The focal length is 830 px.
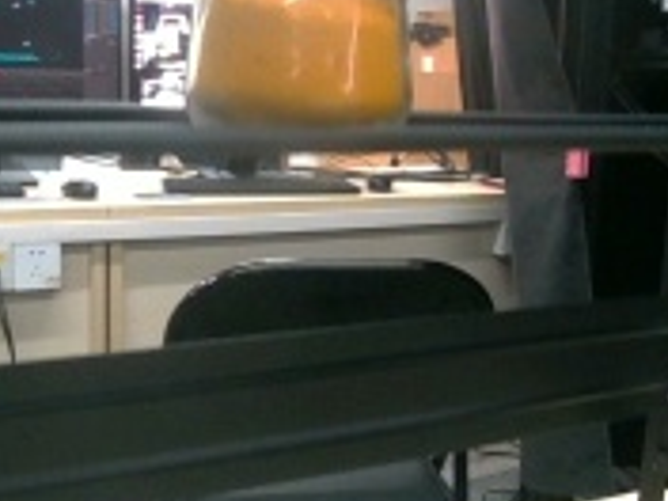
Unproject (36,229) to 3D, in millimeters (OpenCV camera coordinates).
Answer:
(-542, -38, 1471)

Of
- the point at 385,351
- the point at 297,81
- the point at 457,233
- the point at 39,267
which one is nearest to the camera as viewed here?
the point at 297,81

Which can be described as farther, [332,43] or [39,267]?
[39,267]

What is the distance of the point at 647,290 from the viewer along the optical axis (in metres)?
1.636

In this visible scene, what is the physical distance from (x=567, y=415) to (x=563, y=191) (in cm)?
127.8

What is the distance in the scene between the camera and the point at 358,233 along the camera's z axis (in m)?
1.802

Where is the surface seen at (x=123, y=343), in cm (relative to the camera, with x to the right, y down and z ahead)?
(-40.9, 17.9, 159.1)

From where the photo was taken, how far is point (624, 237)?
164.6 centimetres

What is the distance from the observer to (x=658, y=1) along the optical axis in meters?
1.539

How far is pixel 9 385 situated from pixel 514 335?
0.223 meters

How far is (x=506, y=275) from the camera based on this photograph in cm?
202.0

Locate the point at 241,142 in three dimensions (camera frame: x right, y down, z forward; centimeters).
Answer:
(-2.5, -2.9, 21.6)

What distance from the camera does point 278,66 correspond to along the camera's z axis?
0.217 metres

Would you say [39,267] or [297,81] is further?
[39,267]

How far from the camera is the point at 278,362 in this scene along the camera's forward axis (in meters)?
0.338

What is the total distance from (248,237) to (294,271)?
23.95 inches

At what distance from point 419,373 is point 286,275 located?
708 mm

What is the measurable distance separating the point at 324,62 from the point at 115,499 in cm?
18.4

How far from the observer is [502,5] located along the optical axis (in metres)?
1.590

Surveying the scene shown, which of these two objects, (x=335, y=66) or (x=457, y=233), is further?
(x=457, y=233)

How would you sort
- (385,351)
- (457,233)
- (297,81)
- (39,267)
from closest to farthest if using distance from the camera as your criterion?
(297,81)
(385,351)
(39,267)
(457,233)

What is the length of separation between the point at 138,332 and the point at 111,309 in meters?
0.072

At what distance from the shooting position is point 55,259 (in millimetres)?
1496
